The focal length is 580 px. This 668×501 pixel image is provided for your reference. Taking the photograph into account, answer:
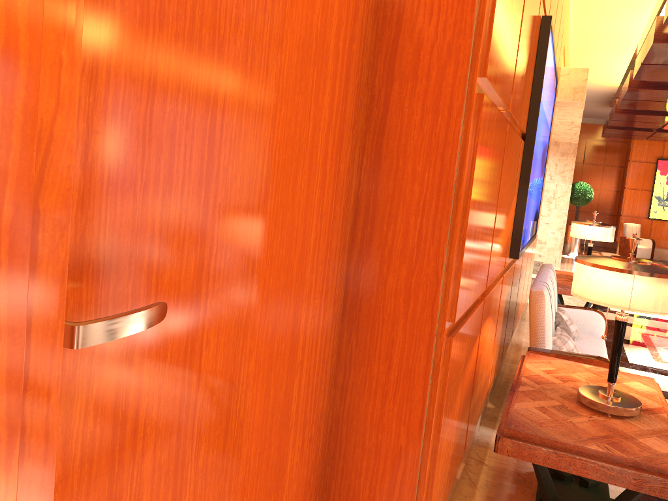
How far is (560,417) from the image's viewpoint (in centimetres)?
247

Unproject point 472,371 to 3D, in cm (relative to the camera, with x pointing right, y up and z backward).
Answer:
(61, -64, -256)

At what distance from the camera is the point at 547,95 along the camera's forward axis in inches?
163

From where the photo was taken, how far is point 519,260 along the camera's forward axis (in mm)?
4523

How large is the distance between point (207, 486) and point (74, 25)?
3.85 ft

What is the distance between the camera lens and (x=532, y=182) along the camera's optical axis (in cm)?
389

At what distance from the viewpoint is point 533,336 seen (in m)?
3.69

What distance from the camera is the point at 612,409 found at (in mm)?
2521

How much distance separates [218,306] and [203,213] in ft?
0.73

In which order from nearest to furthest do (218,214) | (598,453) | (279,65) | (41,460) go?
(41,460) < (218,214) < (279,65) < (598,453)

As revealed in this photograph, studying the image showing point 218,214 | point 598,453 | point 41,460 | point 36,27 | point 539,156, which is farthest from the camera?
point 539,156

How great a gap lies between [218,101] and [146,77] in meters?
0.21

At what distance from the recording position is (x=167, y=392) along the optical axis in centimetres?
111

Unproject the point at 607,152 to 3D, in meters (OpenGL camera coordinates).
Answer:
(8.98, 2.44, -18.97)

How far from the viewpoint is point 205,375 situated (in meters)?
1.23

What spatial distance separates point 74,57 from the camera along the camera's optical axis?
0.38m

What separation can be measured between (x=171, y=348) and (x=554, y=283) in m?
3.99

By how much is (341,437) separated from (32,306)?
1.77 metres

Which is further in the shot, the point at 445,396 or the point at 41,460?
the point at 445,396

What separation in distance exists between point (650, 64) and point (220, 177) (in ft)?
25.1

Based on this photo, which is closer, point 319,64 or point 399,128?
point 319,64

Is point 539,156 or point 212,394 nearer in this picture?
point 212,394

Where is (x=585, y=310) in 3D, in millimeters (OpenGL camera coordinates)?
(2191, -721, -5036)
